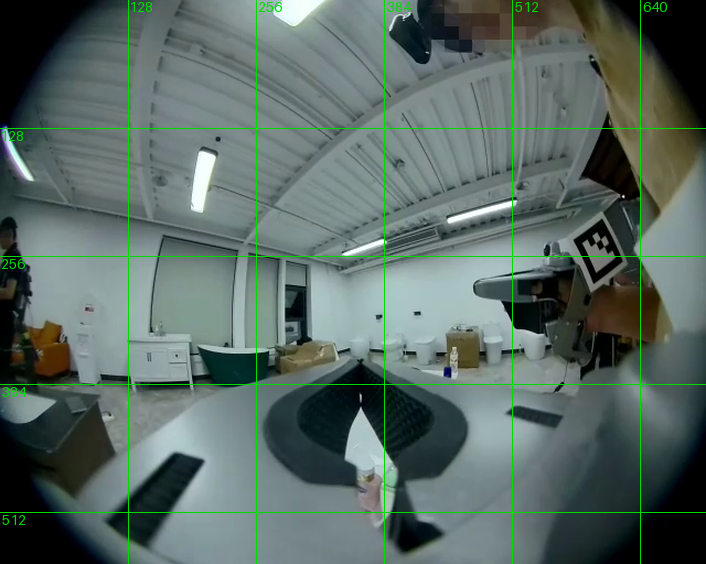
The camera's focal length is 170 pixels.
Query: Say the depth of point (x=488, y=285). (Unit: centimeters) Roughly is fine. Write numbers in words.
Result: Seventeen centimetres.
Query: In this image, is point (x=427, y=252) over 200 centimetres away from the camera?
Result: Yes.
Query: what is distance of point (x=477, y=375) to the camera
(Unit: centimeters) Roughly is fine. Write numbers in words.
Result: Two hundred seven centimetres.
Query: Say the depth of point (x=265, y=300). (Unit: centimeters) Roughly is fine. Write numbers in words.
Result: Three hundred forty-five centimetres.
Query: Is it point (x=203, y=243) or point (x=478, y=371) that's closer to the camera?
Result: Point (x=478, y=371).
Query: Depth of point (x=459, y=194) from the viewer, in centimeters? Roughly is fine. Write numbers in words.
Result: Two hundred eleven centimetres.
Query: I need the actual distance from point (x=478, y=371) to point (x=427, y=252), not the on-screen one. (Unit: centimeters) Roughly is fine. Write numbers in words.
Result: Two hundred eighty-seven centimetres.
